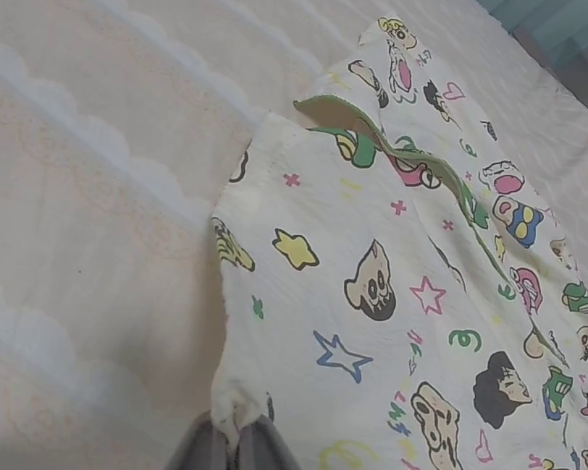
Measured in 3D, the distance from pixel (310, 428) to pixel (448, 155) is 24.6cm.
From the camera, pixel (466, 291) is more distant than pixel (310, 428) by 9.6cm.
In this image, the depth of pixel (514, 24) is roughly 134.5cm.
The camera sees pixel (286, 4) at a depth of 26.8cm.
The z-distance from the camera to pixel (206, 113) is 17.7cm.
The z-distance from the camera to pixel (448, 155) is 29.9cm.
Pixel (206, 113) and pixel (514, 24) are 172.3cm apart.
